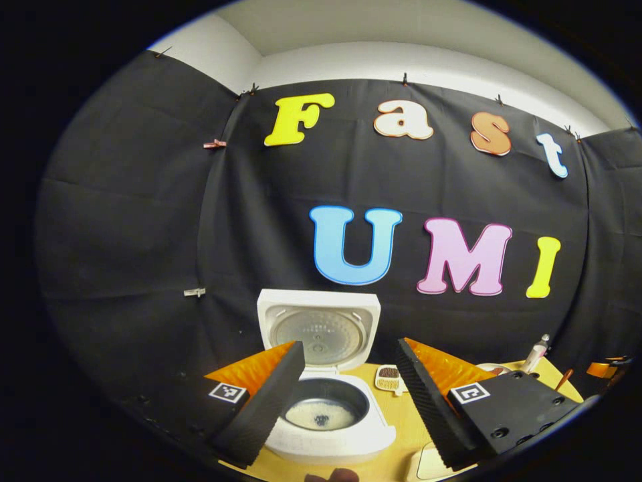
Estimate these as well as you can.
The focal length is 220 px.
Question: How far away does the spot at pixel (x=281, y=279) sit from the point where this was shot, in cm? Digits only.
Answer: 79.1

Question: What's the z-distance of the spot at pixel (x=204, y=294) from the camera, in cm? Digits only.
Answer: 83.7

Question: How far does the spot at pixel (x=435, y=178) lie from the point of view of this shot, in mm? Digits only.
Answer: 647

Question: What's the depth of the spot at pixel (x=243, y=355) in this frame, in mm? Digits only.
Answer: 833

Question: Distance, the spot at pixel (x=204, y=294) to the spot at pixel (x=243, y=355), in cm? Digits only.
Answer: 36.9

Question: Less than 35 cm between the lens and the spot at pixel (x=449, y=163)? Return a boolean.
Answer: False

